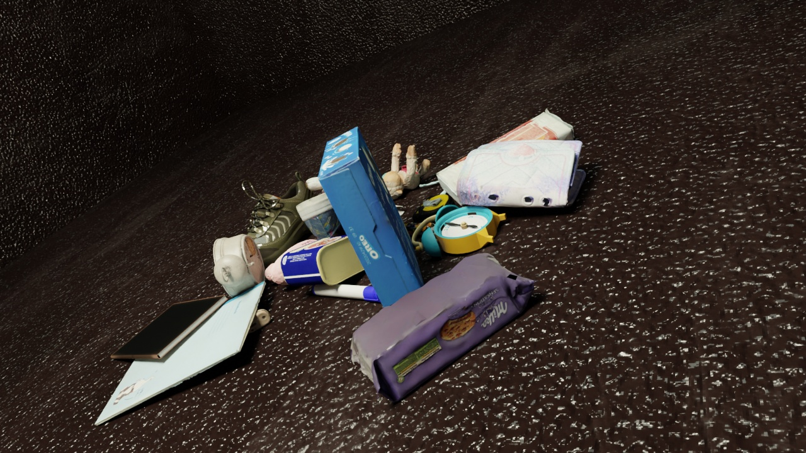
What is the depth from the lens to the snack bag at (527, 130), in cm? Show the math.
Edge pixels: (443, 190), (565, 121)
Physical size across the view ≈ 22.9 cm
Size in the image = √((565 − 443)² + (190 − 121)²) = 140 px
Focal length ≈ 580 px
Depth = focal length × physical size / size in the image = 580 × 22.9 / 140 = 94.9 cm
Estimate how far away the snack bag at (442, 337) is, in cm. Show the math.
Edge pixels: (376, 390), (532, 279)
Physical size across the view ≈ 20.8 cm
Size in the image = √((532 − 376)² + (390 − 279)²) = 191 px
Depth = focal length × physical size / size in the image = 580 × 20.8 / 191 = 63.2 cm
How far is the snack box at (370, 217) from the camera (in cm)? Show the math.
Edge pixels: (331, 139), (404, 295)
Physical size across the view ≈ 22.7 cm
Size in the image = √((404 − 331)² + (295 − 139)²) = 172 px
Depth = focal length × physical size / size in the image = 580 × 22.7 / 172 = 76.5 cm
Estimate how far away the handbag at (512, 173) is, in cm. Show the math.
Edge pixels: (458, 174), (585, 174)
Physical size across the view ≈ 17.9 cm
Size in the image = 585 − 458 = 127 px
Depth = focal length × physical size / size in the image = 580 × 17.9 / 127 = 81.7 cm
